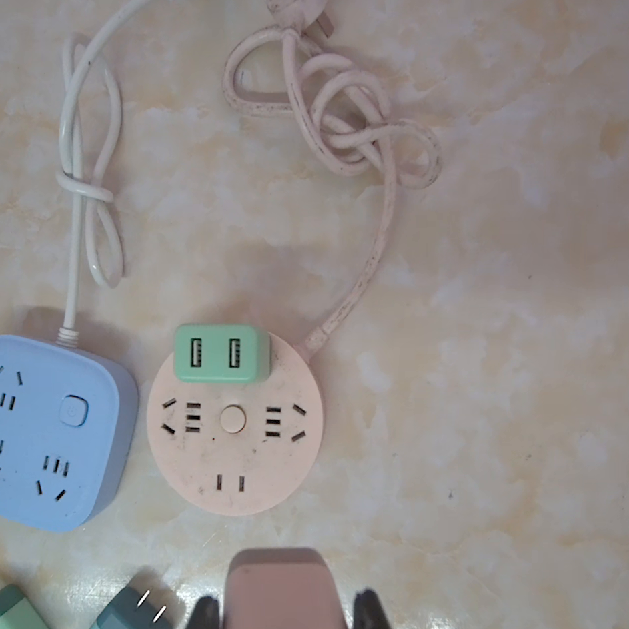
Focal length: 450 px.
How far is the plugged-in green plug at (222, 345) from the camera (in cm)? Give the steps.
Actual size: about 2.4 cm
Endpoints: (222, 325), (222, 382)
Size in pixels = 382 - 325 = 57 px
Depth = focal length * actual size / size in pixels = 450 * 2.4 / 57 = 18.9 cm
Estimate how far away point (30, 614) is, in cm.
28.0
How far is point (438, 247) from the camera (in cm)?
26.8
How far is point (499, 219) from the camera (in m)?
0.27
